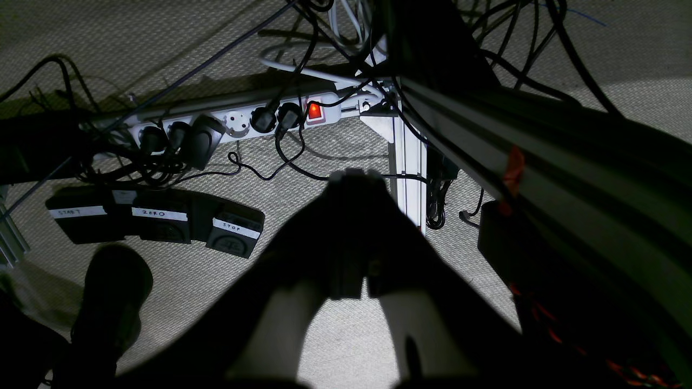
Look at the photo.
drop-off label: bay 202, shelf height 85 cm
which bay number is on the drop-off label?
bay 202
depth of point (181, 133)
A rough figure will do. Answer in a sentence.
I'd estimate 416 millimetres.
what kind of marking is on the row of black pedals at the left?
they have white labels with dark capital letters on them.
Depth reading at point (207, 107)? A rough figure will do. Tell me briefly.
418 millimetres or so.
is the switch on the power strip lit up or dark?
it's lit up, glowing orange-red.
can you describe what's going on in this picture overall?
it's a dim view looking down at a carpeted floor with lots of tangled black cables. a white power strip with several plugs in it runs across the upper left, with black labelled pedals below it. a dark gripper shape comes up from the bottom middle, and bulky dark things fill the right side.
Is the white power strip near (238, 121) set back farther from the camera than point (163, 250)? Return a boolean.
false
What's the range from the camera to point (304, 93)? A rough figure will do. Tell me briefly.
410 millimetres, roughly.
